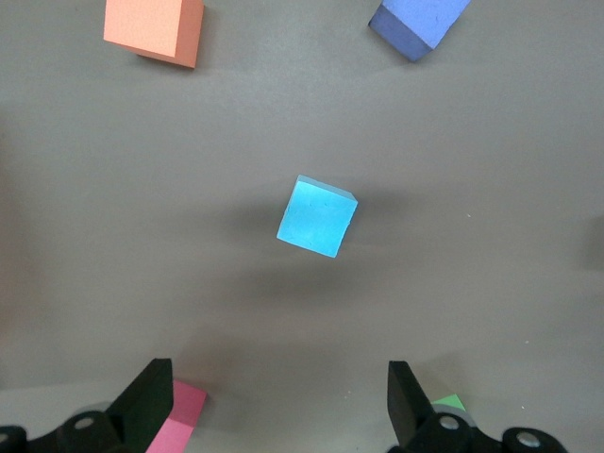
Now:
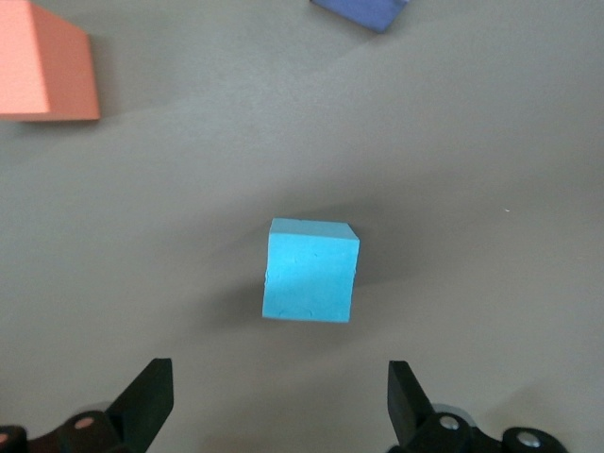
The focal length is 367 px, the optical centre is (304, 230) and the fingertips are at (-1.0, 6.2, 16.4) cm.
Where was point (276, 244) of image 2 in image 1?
[299, 189]
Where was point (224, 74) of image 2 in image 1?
[293, 60]
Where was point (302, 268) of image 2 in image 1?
[313, 211]
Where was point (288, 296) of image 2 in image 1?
[298, 228]
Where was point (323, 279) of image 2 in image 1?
[325, 223]
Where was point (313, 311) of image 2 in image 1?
[312, 244]
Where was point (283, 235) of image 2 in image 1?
[306, 184]
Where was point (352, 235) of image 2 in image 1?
[353, 198]
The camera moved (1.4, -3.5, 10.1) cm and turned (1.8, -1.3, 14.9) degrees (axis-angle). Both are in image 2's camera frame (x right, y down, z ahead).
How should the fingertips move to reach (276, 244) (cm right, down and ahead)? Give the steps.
Match in image 1: (299, 189)
Lens distortion: small
Without the rotation = (299, 189) rotated by (-1.8, 1.3, -14.9) degrees = (298, 202)
Parallax in y = 202 - 244 = -42 px
Pixels from centre = 202 - 230 = -28 px
Depth = (focal length · move down - pixels from centre · move ahead) / parallax = (367 · (-3.5) - (-28) · 10.1) / (-42) = (-1284.5 - (-282.8)) / (-42) = -1001.7 / (-42) = 23.9 cm
Right of the camera = (x - centre x) · depth / focal length = (276 - 304) · 23.9 / 367 = -1.8 cm
Down from the camera = (y - centre y) · depth / focal length = (244 - 230) · 23.9 / 367 = 0.9 cm
Offset = (right, down, depth) - fingertips = (-1.8, 0.9, 23.9) - (-1.0, 6.2, 16.4) = (-0.8, -5.3, 7.5) cm
Is that point where the fingertips would close? no
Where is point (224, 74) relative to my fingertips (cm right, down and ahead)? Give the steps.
Match in image 1: (293, 60)
Lens distortion: small
Without the rotation = (293, 60) rotated by (-1.8, 1.3, -14.9) degrees = (260, 81)
Parallax in x = 260 - 224 = 36 px
Pixels from centre = 260 - 304 = -44 px
Depth = (focal length · move right - pixels from centre · move ahead) / parallax = (367 · 1.4 - (-44) · 10.1) / 36 = (513.8 - (-444.4)) / 36 = 958.2 / 36 = 26.6 cm
Right of the camera = (x - centre x) · depth / focal length = (224 - 304) · 26.6 / 367 = -5.8 cm
Down from the camera = (y - centre y) · depth / focal length = (74 - 230) · 26.6 / 367 = -11.3 cm
Offset = (right, down, depth) - fingertips = (-5.8, -11.3, 26.6) - (-1.0, 6.2, 16.4) = (-4.8, -17.5, 10.2) cm
Is that point where the fingertips would close? no
